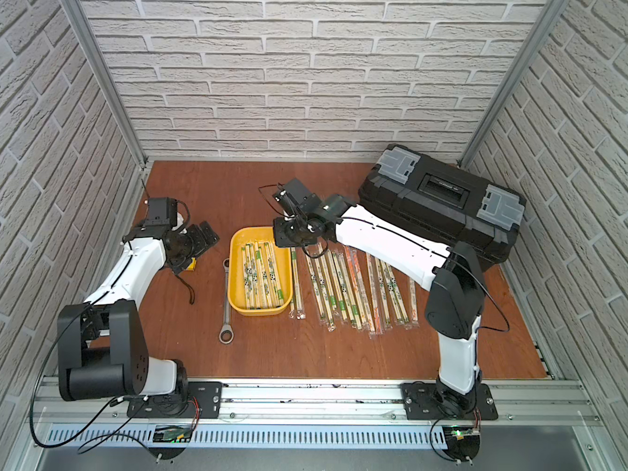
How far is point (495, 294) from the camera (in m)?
0.922
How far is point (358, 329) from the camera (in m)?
0.856
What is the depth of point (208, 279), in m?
0.946
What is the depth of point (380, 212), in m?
0.977
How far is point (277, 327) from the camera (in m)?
0.865
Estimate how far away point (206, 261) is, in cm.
97.9
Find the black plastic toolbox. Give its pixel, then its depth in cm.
(447, 201), 89.8 cm
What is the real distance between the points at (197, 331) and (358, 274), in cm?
45.6
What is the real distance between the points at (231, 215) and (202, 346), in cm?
40.0
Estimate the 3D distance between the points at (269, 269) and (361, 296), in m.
0.260
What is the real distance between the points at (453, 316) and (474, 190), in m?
0.542
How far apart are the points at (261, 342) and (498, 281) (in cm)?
67.5
